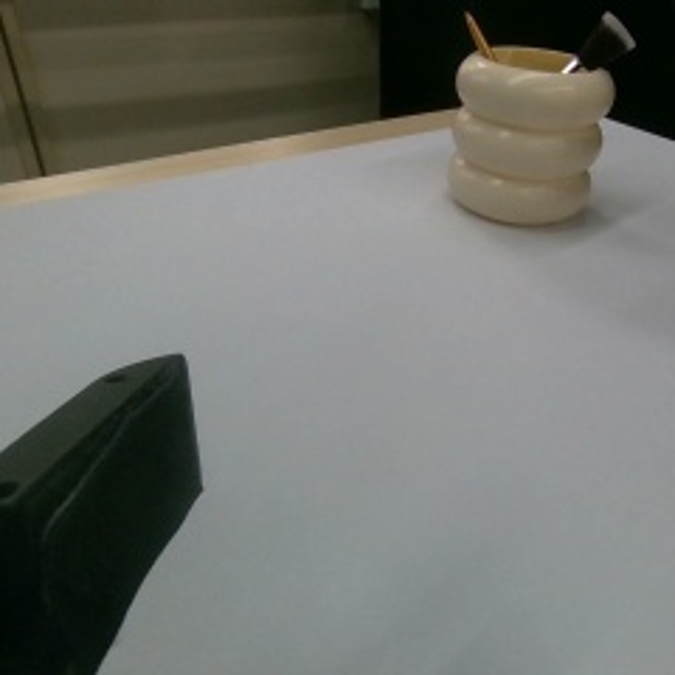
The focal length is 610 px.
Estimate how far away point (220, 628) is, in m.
0.175
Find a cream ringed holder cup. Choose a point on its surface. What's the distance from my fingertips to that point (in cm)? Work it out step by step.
Where the fingertips would meet: at (468, 378), depth ≈ 11.4 cm
Cream ringed holder cup: at (532, 108), depth ≈ 36.9 cm
Ahead = object depth − fingertip depth = 36.9 − 11.4 = 25.5 cm
Right of the fingertips ≈ 6.1 cm
Down from the fingertips ≈ -14.7 cm
Straight-line distance = √(ahead² + right² + down²) = √(25.5² + 6.1² + (-14.7)²) = 30.1 cm
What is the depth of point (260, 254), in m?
0.358
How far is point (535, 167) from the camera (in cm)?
39.0
